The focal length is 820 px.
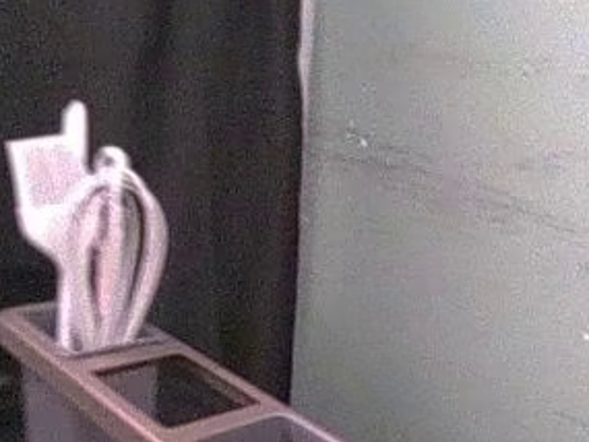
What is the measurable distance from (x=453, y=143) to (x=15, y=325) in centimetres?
61.6

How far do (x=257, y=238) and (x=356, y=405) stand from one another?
25.6cm

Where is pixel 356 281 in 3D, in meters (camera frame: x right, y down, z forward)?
(0.079, 0.079, 1.034)

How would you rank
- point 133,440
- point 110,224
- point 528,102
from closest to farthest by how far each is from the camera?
point 133,440 → point 110,224 → point 528,102

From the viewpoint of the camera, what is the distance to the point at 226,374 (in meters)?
0.357

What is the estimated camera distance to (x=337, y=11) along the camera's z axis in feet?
3.327

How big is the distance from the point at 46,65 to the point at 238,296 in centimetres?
36.8

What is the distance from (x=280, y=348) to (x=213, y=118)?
317mm

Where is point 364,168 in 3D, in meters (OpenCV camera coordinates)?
(0.087, -0.063, 1.008)

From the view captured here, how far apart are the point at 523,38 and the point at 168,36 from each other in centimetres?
42.0

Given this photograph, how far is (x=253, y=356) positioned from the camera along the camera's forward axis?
3.602 feet

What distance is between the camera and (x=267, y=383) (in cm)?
110.7

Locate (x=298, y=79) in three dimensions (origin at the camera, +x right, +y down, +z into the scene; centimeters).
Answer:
(0.7, -17.5, 104.8)

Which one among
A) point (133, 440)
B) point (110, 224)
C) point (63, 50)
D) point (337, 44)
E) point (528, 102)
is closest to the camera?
point (133, 440)

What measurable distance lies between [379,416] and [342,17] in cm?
49.8

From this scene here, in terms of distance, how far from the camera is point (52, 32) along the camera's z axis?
0.935m

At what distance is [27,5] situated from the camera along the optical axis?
0.915 metres

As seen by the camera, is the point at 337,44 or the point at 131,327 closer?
the point at 131,327

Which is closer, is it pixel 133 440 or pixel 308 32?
pixel 133 440

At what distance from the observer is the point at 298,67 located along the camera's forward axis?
1.046 metres

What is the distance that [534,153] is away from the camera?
0.834 metres

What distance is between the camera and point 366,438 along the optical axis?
3.447ft

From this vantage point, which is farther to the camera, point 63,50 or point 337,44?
point 337,44
